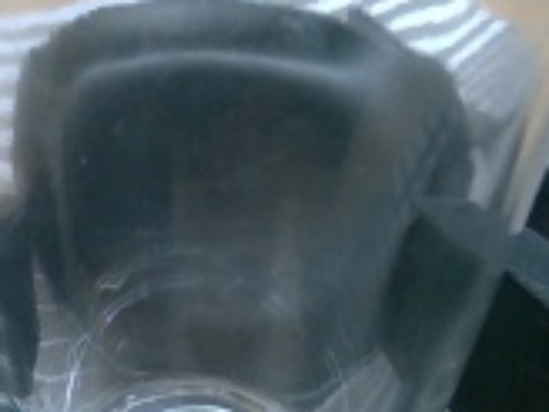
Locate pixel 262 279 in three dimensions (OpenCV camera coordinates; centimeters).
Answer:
(-0.1, 0.7, 6.6)

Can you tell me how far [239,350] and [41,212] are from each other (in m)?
0.023

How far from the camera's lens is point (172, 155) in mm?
59

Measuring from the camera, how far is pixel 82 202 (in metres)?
0.063

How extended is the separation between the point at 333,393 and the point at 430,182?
0.025 m

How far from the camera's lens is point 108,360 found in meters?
0.072

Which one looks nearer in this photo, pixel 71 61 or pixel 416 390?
pixel 71 61

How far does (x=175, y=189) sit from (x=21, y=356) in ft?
0.100

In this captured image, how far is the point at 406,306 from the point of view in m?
0.072

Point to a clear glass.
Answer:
[266,149]

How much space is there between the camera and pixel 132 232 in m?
0.063

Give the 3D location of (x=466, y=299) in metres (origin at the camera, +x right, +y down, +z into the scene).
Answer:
(0.019, 0.009, 0.076)

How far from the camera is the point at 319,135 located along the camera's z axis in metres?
0.059

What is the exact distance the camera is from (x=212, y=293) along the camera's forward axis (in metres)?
0.067

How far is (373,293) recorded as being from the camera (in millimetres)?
70

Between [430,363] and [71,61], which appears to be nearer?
[71,61]
